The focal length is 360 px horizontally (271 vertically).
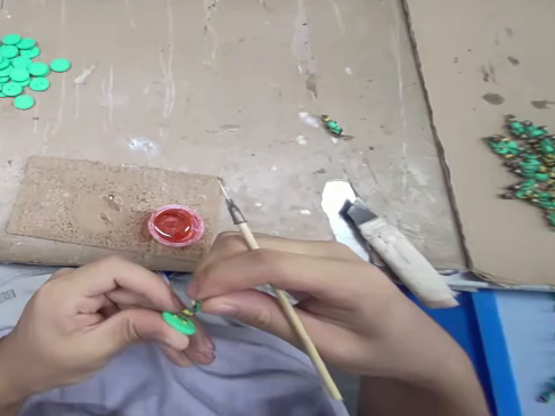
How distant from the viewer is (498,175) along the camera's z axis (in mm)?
410

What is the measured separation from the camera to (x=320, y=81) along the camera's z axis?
36.0 centimetres

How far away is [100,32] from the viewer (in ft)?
0.910

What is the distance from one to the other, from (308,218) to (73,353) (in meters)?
0.220

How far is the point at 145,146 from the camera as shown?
29.1 centimetres

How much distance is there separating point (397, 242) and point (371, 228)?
0.021 meters

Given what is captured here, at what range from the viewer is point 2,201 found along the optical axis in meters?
0.238

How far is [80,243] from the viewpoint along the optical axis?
0.263 meters

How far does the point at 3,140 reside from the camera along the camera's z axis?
0.238 meters

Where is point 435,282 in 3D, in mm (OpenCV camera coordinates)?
(98, 66, 364)

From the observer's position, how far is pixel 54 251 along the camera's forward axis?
0.255 m

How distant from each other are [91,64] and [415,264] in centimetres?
32.6

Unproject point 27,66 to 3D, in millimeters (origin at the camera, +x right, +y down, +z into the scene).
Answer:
(-195, -158, 245)

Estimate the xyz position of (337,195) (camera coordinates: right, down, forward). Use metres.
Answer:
(0.044, -0.016, 0.358)

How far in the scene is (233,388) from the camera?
37.4 cm
